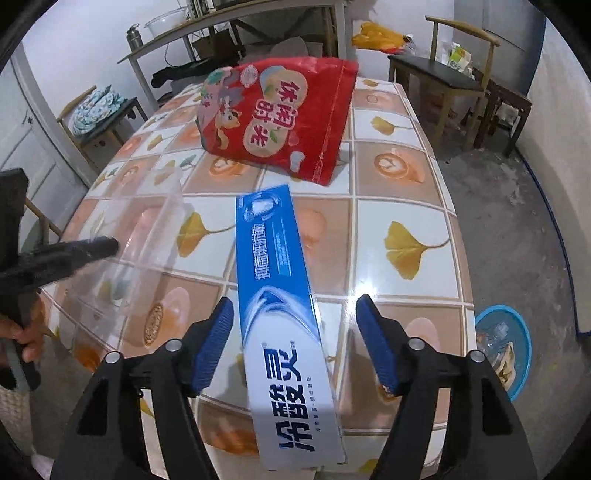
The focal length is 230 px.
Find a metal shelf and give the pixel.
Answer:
(269, 13)

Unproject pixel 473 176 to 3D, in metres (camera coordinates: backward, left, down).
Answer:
(-0.813, -0.879, -0.330)

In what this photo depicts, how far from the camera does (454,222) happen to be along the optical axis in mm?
185

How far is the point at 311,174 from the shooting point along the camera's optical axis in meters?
0.22

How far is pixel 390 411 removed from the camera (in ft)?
0.37

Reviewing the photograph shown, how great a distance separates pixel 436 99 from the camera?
0.94m

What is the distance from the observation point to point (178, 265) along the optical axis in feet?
0.65

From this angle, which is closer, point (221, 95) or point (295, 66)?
point (295, 66)

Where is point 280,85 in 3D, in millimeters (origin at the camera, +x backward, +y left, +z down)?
(-200, 12, -169)

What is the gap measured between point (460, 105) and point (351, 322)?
1.50 meters

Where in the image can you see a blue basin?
[506,350]

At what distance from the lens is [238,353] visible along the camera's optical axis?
151mm

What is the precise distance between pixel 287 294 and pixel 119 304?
0.19m

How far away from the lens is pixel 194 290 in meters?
0.18

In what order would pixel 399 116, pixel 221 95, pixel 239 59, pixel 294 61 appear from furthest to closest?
pixel 239 59
pixel 399 116
pixel 221 95
pixel 294 61

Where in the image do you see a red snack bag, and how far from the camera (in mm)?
(277, 114), 214 mm

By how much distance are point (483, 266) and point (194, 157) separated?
2.958 ft

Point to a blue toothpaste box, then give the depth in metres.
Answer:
(284, 314), 0.128 metres

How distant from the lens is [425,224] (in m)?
0.18

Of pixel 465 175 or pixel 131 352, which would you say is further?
pixel 465 175
